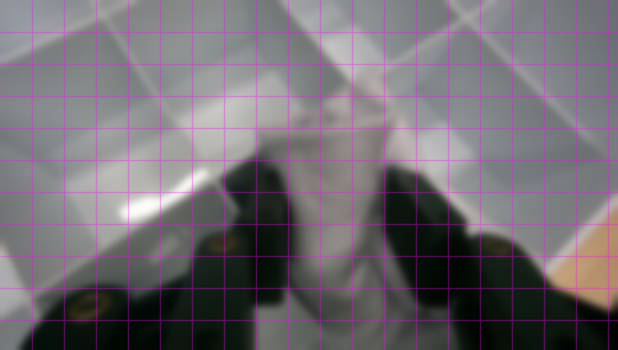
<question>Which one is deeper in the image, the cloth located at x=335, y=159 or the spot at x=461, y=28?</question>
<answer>the spot at x=461, y=28</answer>
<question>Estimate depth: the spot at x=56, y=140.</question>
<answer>9.1 inches</answer>
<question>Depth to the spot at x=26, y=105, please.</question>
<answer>7.8 inches</answer>
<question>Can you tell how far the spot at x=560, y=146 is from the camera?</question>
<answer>9.0 inches</answer>
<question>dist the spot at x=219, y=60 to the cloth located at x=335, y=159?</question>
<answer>8.8 inches</answer>
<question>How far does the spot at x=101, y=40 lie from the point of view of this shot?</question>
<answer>7.7 inches</answer>
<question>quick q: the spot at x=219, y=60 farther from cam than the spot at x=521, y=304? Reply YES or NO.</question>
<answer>YES</answer>
